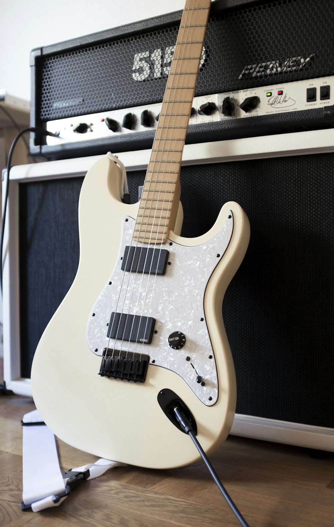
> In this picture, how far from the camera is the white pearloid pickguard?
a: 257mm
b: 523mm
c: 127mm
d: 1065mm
d
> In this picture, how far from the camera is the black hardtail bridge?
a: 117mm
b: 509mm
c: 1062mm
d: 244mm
c
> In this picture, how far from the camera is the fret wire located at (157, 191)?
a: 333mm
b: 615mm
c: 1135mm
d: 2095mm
c
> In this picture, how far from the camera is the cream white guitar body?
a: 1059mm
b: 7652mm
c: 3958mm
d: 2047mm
a
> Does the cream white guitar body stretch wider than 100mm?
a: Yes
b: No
a
